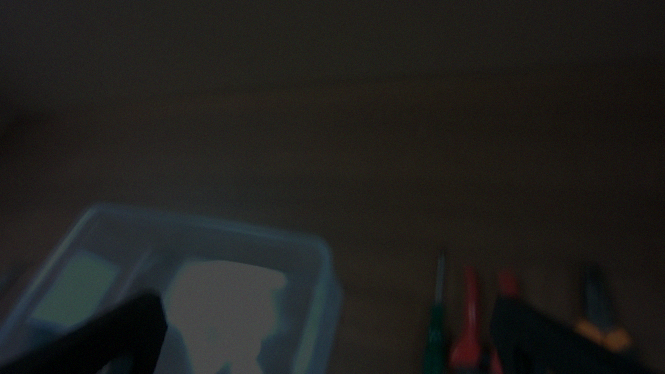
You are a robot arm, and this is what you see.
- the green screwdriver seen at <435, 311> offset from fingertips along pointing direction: 6.6 inches.
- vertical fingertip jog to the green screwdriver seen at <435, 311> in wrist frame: Down: 6.6 inches.
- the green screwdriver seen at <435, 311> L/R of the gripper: Right.
